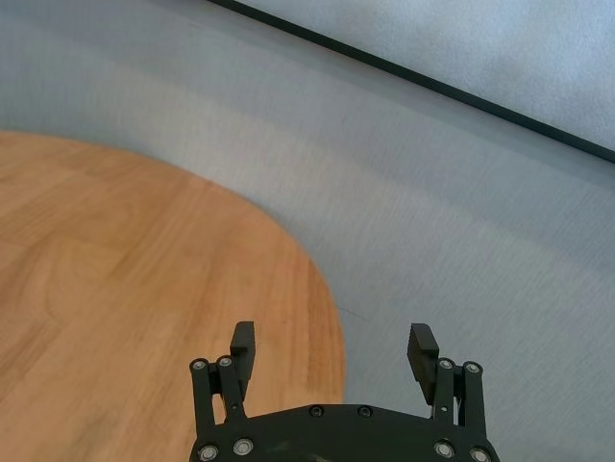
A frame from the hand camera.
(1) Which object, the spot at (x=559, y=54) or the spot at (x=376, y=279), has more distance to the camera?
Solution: the spot at (x=376, y=279)
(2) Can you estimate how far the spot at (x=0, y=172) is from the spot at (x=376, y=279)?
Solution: 50.6 cm
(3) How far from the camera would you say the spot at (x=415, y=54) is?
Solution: 43.8 cm
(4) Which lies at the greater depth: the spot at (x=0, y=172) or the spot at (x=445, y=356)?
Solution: the spot at (x=445, y=356)
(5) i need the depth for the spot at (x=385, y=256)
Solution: 56.9 cm
